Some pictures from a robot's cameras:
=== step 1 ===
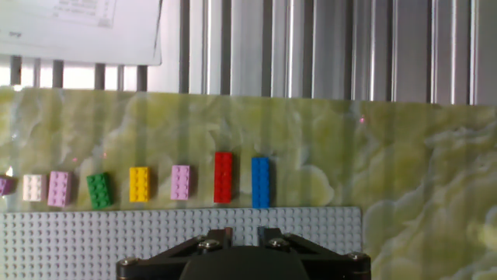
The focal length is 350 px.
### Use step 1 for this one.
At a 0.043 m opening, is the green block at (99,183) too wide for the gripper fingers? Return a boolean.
False

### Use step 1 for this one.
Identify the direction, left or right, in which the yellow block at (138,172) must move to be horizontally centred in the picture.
Right

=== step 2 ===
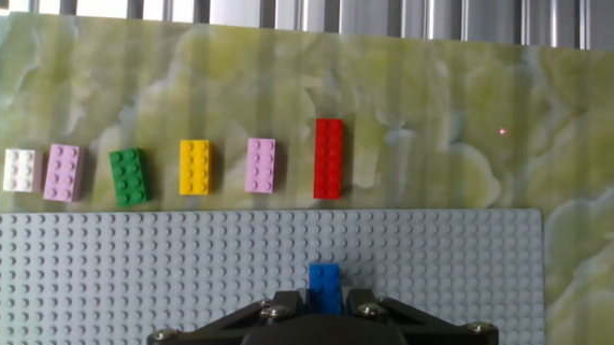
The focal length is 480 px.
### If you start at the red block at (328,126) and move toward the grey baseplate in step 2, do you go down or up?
Down

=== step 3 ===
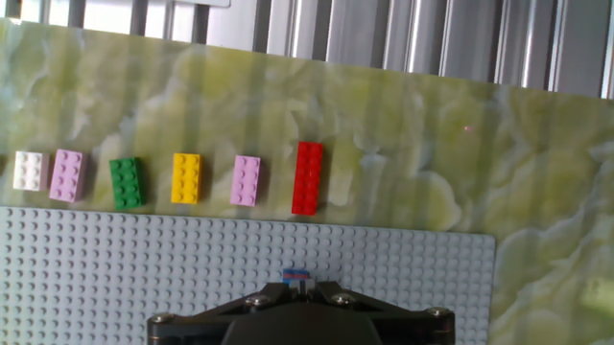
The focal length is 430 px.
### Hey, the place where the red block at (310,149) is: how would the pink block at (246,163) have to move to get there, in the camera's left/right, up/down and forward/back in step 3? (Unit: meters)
Right by 0.041 m; up by 0.009 m; forward by 0.001 m

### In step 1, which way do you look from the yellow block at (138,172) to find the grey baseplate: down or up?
Down

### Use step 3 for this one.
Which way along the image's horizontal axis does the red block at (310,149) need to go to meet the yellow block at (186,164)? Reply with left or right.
Left

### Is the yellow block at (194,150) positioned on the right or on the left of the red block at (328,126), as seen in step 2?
Left

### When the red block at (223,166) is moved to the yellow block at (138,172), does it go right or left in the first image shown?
Left

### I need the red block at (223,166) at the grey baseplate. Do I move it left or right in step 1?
Left

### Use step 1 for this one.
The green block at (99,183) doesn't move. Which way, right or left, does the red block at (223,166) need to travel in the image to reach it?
Left

